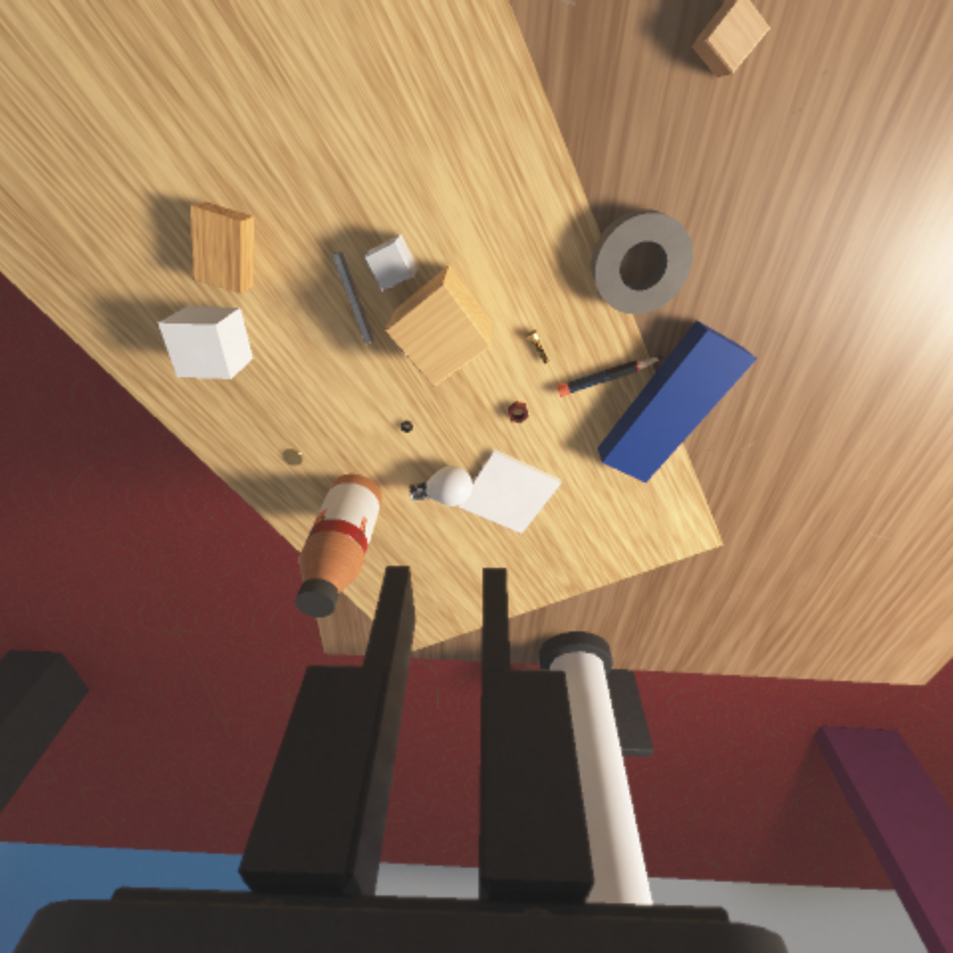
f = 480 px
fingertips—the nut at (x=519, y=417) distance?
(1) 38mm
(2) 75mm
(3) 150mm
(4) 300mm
(4)
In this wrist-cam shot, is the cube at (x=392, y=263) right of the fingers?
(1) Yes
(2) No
(2)
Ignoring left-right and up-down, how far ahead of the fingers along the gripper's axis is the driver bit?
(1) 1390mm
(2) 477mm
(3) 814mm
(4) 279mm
(4)
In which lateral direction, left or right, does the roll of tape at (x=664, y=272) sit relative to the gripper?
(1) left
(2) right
(2)
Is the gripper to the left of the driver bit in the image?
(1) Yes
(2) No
(2)
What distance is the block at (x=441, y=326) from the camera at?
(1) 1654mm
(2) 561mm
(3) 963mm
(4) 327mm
(4)
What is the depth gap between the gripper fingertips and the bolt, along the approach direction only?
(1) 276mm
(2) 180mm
(1)
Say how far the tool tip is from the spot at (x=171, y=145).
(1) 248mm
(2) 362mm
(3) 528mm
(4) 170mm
(2)
